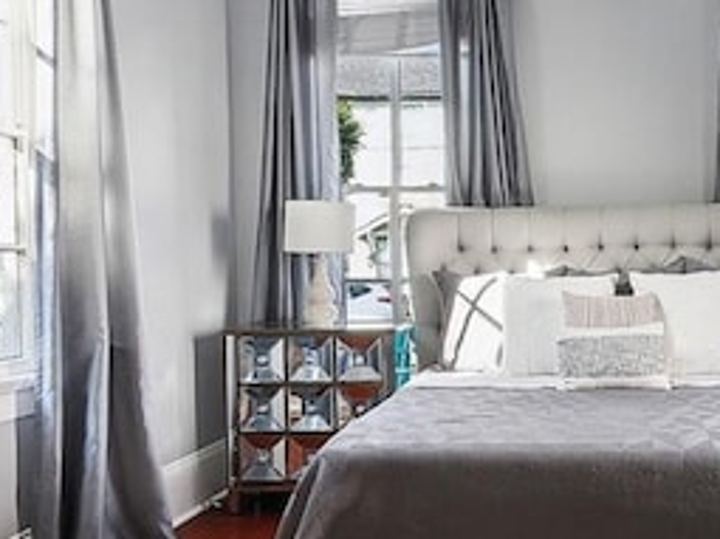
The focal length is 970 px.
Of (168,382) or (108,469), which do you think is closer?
(108,469)

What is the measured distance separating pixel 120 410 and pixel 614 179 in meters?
2.37

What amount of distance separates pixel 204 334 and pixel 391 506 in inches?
91.6

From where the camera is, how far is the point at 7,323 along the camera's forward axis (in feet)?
11.5

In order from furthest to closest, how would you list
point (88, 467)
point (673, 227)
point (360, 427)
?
1. point (673, 227)
2. point (88, 467)
3. point (360, 427)

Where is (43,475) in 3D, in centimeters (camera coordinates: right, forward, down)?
(-95, 331, 64)

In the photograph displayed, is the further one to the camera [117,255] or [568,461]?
[117,255]

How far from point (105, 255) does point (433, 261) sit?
58.9 inches

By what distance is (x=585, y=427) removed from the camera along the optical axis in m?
2.54

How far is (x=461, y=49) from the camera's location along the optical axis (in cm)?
454

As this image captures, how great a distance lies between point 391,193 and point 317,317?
754 millimetres

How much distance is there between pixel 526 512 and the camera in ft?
7.75

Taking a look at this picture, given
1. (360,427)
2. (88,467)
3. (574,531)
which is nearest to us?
(574,531)

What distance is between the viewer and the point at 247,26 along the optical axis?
16.1 ft

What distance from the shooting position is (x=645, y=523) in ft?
7.49

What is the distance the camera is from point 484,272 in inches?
173

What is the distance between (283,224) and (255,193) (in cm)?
33

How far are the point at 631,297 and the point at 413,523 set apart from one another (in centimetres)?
151

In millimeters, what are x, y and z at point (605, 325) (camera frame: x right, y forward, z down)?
(903, 3465, 210)

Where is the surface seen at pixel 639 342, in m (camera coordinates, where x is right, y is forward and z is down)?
(0.97, 3.27, 0.26)

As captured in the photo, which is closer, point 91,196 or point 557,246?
point 91,196

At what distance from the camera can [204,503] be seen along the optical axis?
4.60 metres

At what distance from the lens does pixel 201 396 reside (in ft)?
15.2
